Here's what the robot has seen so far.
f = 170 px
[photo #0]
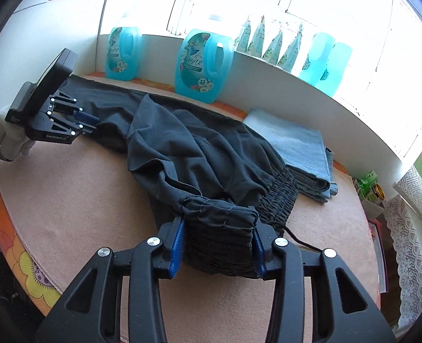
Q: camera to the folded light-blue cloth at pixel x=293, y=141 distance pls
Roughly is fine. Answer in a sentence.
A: The camera is separated from the folded light-blue cloth at pixel x=293, y=141 by 39 cm.
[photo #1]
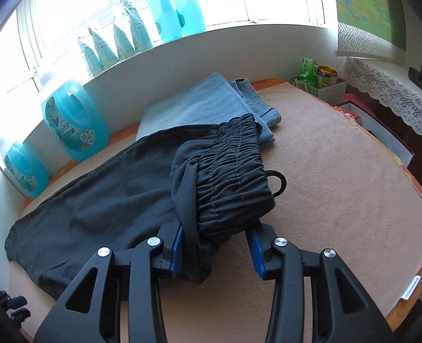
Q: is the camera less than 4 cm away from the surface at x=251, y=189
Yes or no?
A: No.
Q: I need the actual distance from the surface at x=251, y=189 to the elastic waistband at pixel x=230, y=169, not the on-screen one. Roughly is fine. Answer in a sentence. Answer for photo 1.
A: As the crow flies, the surface at x=251, y=189 to the elastic waistband at pixel x=230, y=169 is 2 cm.
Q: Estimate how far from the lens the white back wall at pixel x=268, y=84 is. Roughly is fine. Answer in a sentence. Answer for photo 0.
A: Along the camera's viewing axis, the white back wall at pixel x=268, y=84 is 45 cm out.
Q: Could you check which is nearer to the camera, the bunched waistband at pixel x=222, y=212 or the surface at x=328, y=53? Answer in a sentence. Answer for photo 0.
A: The nearer to the camera, of the bunched waistband at pixel x=222, y=212 and the surface at x=328, y=53, is the bunched waistband at pixel x=222, y=212.
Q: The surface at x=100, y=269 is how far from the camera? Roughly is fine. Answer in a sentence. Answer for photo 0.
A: The surface at x=100, y=269 sits 5 cm from the camera.
